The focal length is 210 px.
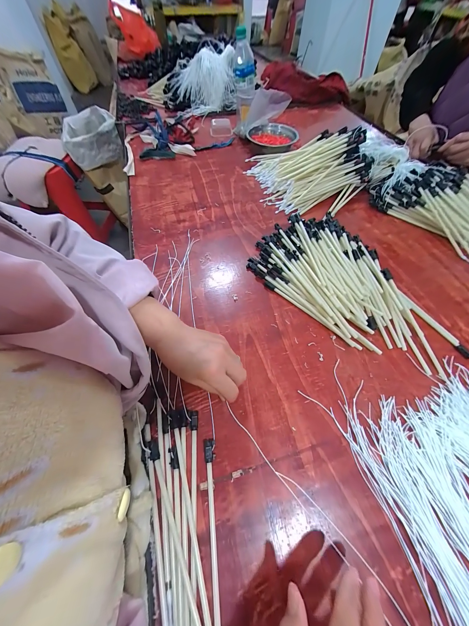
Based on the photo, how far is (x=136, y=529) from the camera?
22.0 cm

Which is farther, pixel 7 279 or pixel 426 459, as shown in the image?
pixel 426 459

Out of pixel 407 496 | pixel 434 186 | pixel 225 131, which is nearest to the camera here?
pixel 407 496

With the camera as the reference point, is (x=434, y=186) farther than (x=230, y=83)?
No

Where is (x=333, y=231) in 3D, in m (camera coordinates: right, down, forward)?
(0.209, -0.170, 0.450)

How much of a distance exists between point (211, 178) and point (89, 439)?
26.82 inches

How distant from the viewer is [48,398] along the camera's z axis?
147mm

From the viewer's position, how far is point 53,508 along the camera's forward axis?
13.7 cm

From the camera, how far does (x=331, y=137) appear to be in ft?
1.831

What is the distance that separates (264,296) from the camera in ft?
1.344

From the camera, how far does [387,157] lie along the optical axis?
1.837ft

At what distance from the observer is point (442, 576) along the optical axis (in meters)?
0.217

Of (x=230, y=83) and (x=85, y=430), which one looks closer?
(x=85, y=430)

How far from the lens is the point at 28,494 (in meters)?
0.129

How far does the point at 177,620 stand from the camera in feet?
0.662

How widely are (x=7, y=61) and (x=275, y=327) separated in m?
2.866

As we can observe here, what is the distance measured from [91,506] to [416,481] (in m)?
0.344

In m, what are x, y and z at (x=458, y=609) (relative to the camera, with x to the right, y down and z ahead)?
(0.217, 0.287, 0.208)

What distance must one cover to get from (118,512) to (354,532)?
0.821 ft

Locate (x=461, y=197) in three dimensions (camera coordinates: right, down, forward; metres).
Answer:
(0.524, -0.267, 0.495)

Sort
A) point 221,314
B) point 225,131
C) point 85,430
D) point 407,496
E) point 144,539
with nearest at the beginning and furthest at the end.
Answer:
point 85,430
point 144,539
point 407,496
point 221,314
point 225,131

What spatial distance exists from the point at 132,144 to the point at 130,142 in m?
0.022

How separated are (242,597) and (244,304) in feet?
1.158
